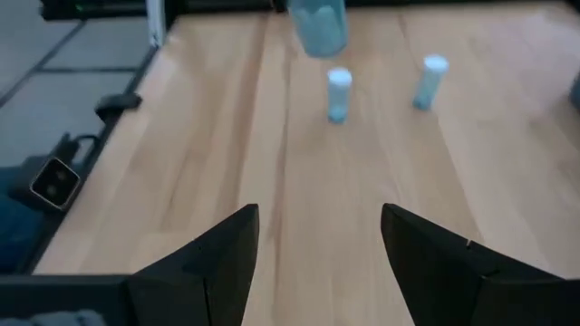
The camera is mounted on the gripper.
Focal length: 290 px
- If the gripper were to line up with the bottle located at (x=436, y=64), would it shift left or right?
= right
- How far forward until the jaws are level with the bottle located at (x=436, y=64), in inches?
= 10.3
